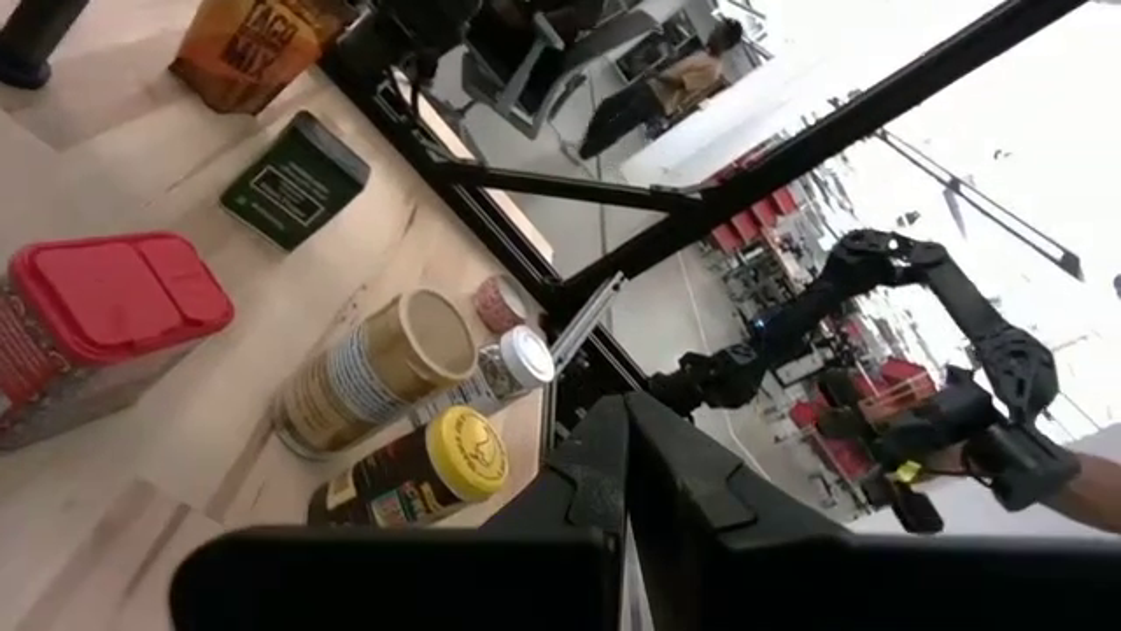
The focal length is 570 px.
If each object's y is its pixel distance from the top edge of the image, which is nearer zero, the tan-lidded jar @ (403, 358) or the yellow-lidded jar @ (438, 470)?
the tan-lidded jar
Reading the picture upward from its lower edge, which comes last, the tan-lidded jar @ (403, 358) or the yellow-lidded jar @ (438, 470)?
the tan-lidded jar
